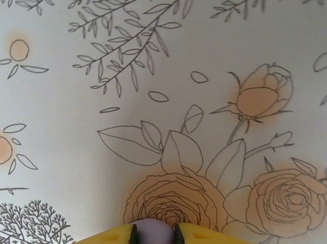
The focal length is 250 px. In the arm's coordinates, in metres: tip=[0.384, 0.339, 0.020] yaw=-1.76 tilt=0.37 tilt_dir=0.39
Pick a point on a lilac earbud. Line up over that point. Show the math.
Lilac earbud: pixel (151, 235)
Going straight down, the gripper lands at: (156, 234)
Gap right in the image ≈ -0.002 m
Gap up in the image ≈ 0.001 m
Image right, in the arm's axes = (cos(yaw), sin(yaw)) = (cos(-1.76), sin(-1.76)) = (-0.188, -0.982)
Image up, in the arm's axes = (-sin(yaw), cos(yaw)) = (0.982, -0.188)
Move = gap right × image right + gap up × image up = -0.002 × (-0.188, -0.982) + 0.001 × (0.982, -0.188) = (0.001, 0.002) m
New position = tip + move = (0.384, 0.339) + (0.001, 0.002) = (0.385, 0.341) m
Distance to move = √(0.001² + 0.002²) = 0.002 m
Lined up before moving (within 0.02 m)? 0.002 < 0.02, so yes
